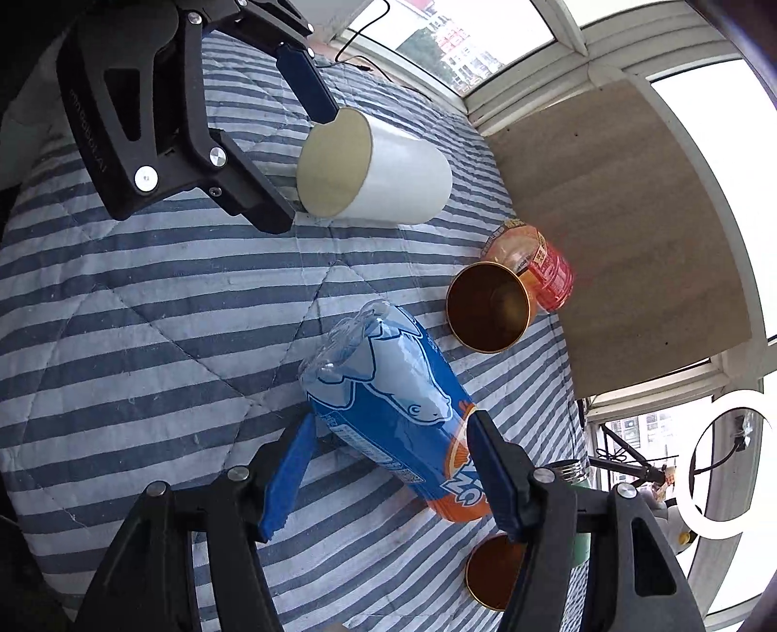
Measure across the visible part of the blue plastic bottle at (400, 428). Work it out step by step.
Actual span ≈ 5.5 cm
Opposite edges: (366, 456), (458, 382)
Span in pixels = √((458 − 366)² + (456 − 382)²) = 118 px
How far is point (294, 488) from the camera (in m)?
0.086
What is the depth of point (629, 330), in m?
0.392
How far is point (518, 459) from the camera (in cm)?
8.3
